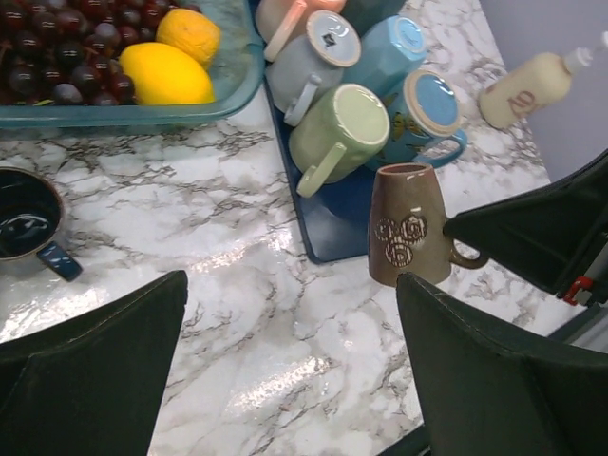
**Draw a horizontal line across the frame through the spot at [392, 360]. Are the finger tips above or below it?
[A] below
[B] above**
[B] above

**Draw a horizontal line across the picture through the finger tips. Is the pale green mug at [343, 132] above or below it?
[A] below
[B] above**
[B] above

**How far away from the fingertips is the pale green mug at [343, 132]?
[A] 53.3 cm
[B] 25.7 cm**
[B] 25.7 cm

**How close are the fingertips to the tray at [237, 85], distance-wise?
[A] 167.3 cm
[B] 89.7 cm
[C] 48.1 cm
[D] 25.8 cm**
[D] 25.8 cm

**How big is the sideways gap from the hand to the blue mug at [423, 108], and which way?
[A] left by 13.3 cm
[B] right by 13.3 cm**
[B] right by 13.3 cm

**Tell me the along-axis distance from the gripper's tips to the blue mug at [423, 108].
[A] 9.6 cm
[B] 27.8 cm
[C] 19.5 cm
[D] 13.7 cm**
[B] 27.8 cm

